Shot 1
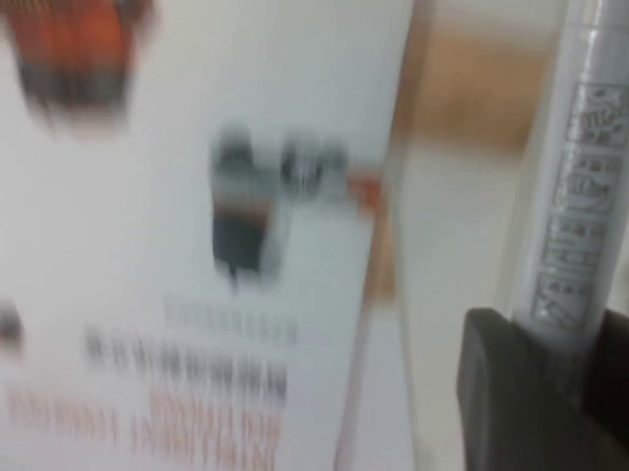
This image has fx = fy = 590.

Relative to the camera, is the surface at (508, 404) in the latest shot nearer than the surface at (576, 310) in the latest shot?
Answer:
Yep
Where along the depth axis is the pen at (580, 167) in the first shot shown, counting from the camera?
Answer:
110 millimeters
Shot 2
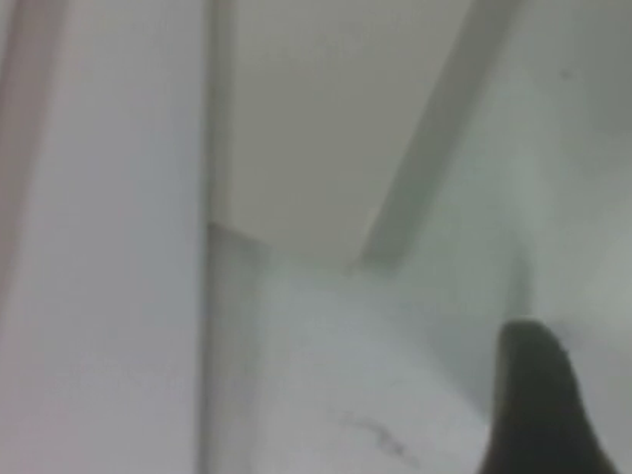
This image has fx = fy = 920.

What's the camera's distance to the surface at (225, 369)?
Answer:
132 millimeters
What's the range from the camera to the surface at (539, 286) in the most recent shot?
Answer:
127 millimeters
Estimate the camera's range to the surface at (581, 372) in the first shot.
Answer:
105 millimeters
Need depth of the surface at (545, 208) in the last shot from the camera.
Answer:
124 millimeters
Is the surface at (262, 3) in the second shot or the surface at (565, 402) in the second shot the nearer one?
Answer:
The surface at (565, 402) in the second shot
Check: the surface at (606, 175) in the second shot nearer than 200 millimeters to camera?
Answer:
Yep
